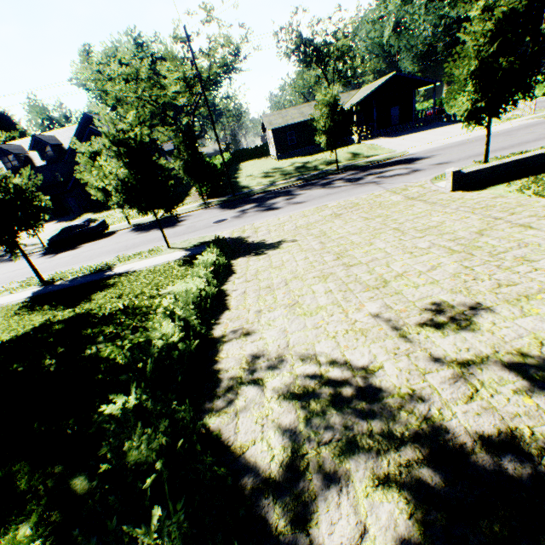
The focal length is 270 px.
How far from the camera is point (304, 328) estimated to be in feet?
15.9

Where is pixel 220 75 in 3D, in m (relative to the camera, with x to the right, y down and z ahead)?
(-5.20, -19.57, 27.05)

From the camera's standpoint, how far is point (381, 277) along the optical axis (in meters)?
5.97

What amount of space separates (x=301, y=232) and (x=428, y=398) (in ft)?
30.5

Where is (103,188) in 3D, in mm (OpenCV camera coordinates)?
(-13831, -6863, 22297)

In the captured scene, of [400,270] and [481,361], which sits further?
[400,270]

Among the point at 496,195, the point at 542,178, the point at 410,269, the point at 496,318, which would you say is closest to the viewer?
the point at 496,318

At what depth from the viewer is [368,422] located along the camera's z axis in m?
2.93

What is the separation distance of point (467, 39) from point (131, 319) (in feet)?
58.6

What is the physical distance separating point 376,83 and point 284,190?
82.3 ft

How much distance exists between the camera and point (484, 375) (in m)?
3.09

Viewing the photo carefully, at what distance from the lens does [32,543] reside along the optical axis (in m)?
2.41

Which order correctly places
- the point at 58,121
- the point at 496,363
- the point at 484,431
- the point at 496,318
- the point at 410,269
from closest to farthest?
the point at 484,431 → the point at 496,363 → the point at 496,318 → the point at 410,269 → the point at 58,121

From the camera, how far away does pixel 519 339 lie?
3.45 m

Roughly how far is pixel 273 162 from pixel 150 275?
35392 mm

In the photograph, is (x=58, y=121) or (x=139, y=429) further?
(x=58, y=121)

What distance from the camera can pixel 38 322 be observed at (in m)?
8.83

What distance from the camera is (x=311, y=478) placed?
8.50 feet

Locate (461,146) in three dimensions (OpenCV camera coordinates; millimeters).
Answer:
(14514, -9731, 20969)

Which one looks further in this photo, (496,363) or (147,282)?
(147,282)

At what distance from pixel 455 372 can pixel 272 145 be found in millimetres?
44166

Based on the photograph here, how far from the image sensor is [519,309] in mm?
3951

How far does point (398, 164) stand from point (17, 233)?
2383 centimetres
